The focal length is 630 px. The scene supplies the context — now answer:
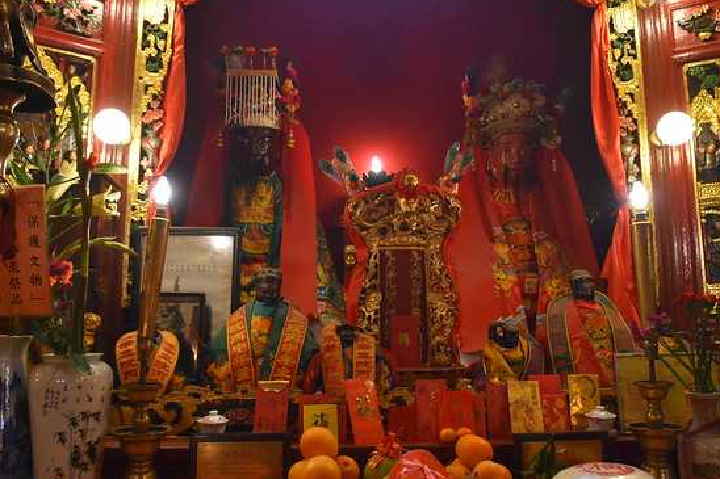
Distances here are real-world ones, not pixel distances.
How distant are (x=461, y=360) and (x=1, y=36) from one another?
2.53 metres

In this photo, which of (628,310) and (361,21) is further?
(361,21)

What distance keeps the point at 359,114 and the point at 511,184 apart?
94cm

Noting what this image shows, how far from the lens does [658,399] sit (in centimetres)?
134

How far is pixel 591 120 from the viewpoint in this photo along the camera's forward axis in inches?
133

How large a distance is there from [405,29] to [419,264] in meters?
1.51

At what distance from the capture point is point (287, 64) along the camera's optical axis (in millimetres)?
3468

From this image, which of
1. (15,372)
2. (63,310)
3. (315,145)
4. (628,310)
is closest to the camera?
(15,372)

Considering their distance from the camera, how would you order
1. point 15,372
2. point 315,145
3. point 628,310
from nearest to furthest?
point 15,372 → point 628,310 → point 315,145

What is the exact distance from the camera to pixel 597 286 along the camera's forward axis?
304 cm

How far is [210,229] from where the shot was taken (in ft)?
9.40

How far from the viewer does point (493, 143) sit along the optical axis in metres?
3.43

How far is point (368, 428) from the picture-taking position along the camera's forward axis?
57.0 inches

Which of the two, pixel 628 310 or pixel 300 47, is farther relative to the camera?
pixel 300 47

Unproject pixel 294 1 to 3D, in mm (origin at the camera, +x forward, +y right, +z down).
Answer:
(3595, -376, -1374)

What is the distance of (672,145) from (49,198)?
259cm

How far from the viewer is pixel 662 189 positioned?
290cm

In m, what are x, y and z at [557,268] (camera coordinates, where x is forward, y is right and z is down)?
(3.23, 1.02, 0.15)

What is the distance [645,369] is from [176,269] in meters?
1.93

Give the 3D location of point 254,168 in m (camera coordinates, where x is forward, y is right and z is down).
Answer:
(3.23, -0.55, -0.37)

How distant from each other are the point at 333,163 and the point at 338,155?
0.19 feet

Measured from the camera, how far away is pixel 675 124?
279 centimetres
